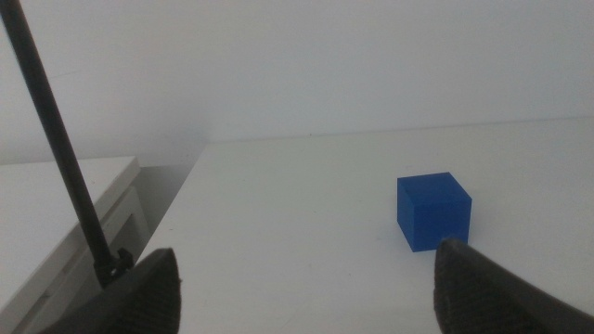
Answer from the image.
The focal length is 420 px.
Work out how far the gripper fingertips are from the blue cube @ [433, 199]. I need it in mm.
273 millimetres
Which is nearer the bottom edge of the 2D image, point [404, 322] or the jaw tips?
Point [404, 322]
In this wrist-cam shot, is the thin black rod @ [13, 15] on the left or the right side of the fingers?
Left
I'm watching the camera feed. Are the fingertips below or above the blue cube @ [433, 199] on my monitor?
Below
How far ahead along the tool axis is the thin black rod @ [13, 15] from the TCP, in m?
0.286 metres
